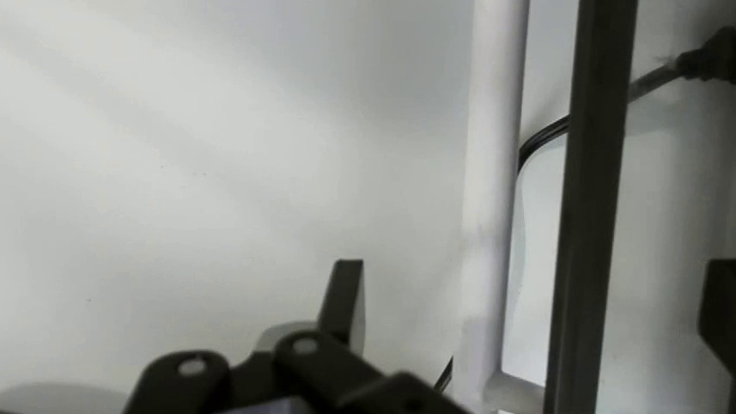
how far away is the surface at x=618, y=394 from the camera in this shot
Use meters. Approx. 0.326 m
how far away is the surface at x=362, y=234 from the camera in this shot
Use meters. Approx. 0.293 m
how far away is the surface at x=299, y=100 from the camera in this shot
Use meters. Approx. 0.277 m
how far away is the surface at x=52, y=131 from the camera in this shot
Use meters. Approx. 0.270 m
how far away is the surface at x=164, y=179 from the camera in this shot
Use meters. Approx. 0.278 m
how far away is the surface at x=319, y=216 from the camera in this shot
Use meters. Approx. 0.289 m
